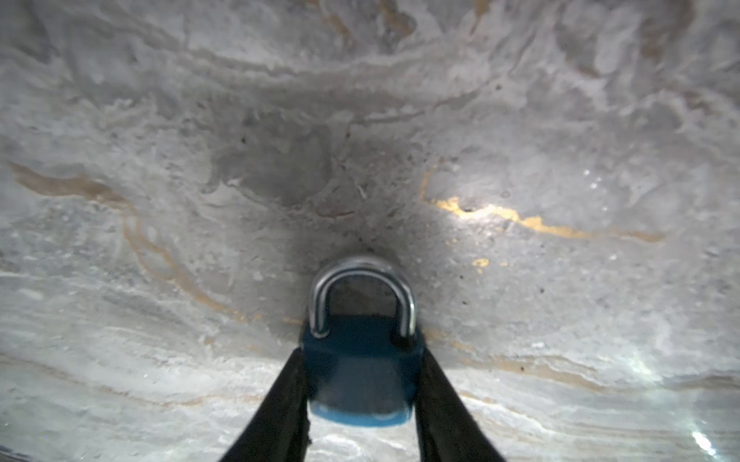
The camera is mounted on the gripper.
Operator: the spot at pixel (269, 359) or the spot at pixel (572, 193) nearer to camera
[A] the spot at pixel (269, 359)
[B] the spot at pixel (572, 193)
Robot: [B]
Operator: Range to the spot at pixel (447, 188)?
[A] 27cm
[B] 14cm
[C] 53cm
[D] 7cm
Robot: [D]
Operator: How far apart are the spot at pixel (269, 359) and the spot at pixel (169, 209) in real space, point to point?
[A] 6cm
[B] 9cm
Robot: [A]
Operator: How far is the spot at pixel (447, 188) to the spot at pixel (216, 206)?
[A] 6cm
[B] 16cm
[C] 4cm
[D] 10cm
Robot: [A]
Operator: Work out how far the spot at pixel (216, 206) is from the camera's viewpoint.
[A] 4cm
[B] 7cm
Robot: [B]
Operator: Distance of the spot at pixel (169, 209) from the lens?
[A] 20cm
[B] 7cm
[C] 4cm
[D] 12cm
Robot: [B]
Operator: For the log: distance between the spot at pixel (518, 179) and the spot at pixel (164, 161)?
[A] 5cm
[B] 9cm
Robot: [B]
